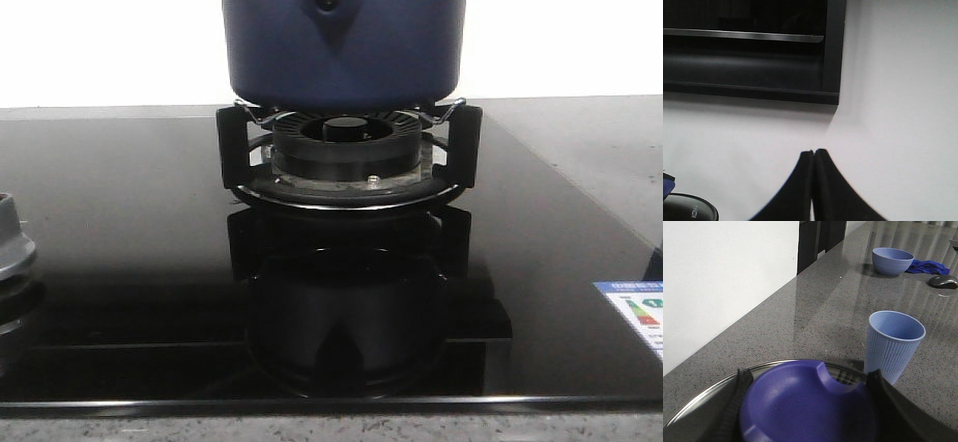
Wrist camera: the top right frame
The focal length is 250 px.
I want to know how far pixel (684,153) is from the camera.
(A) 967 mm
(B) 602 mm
B
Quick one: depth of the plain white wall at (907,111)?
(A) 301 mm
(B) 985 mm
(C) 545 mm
C
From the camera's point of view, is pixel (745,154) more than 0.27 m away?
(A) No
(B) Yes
B
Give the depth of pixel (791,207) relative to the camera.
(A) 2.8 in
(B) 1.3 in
A
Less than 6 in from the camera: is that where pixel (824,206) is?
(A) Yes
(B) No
A
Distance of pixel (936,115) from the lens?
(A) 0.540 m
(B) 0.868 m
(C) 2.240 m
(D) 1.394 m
A
